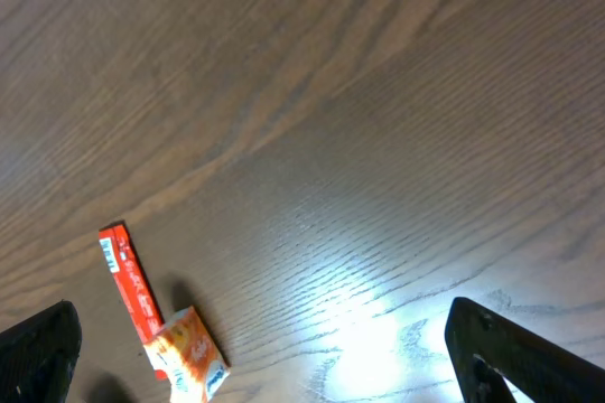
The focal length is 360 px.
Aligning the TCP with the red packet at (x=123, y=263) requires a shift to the left.
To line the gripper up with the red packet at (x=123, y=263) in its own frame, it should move 4.9 in to the left and 4.8 in down.
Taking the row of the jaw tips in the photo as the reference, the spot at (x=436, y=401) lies below it.
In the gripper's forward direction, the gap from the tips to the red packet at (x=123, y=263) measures 8.3 in.
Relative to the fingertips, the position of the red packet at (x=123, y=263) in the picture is higher.
